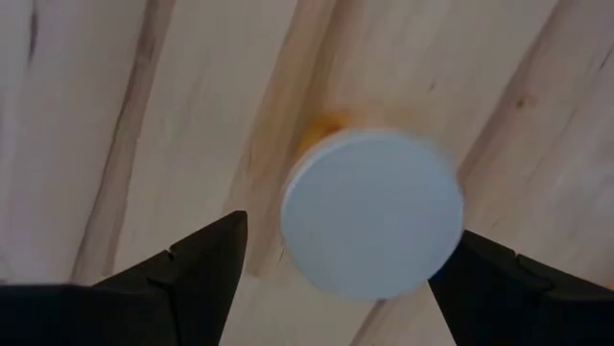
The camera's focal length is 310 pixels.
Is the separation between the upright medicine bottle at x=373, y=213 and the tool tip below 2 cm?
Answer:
nope
